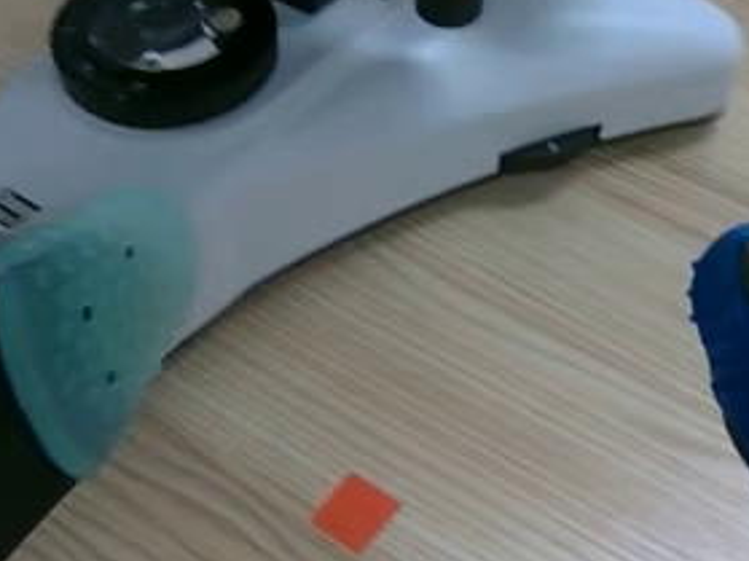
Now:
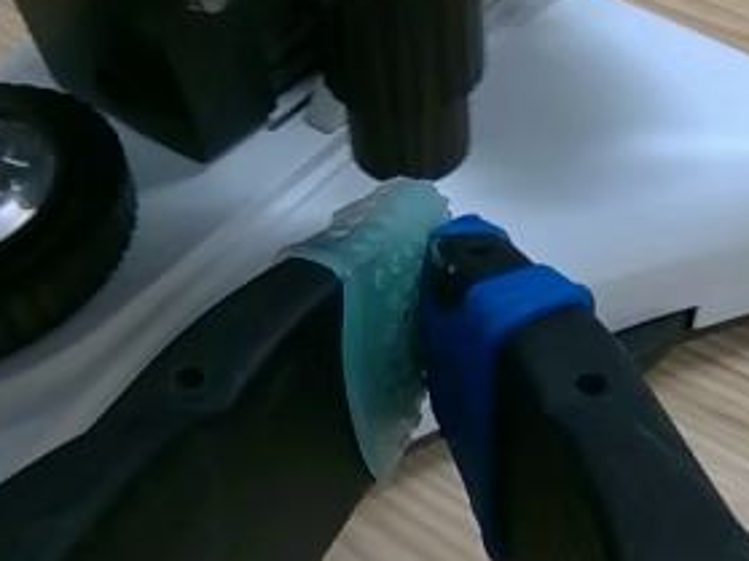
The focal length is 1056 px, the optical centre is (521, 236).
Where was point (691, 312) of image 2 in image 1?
[597, 128]
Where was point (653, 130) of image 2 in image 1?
[576, 9]
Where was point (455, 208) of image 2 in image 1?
[458, 51]
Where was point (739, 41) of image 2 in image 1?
out of view
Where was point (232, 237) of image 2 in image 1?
[333, 60]
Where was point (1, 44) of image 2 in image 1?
out of view
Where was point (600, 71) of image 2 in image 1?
out of view
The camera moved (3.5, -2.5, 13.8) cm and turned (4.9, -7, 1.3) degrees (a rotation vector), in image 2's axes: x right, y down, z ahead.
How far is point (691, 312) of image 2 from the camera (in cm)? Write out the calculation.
Match in image 1: (597, 128)
Lens distortion: small
With the camera's turn undone = (597, 128) rotated by (-4.9, 7, -1.3) degrees = (726, 215)
Parallax in y = 215 − 312 = -97 px
Pixels from centre = 215 − 236 = -21 px
Depth = (focal length × move down − pixels from centre × move ahead) ÷ parallax = (1056 × (-2.5) − (-21) × 13.8) ÷ (-97) = (-2640 − (-289.8)) ÷ (-97) = -2350.2 ÷ (-97) = 24.2 cm
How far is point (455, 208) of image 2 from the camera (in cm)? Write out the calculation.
Match in image 1: (458, 51)
Lens distortion: small
With the camera's turn undone = (458, 51) rotated by (-4.9, 7, -1.3) degrees = (584, 143)
Parallax in x = 584 − 455 = 129 px
Pixels from centre = 584 − 521 = 63 px
Depth = (focal length × move right − pixels from centre × move ahead) ÷ parallax = (1056 × 3.5 − 63 × 13.8) ÷ 129 = (3696 − 869.4) ÷ 129 = 2826.6 ÷ 129 = 21.9 cm
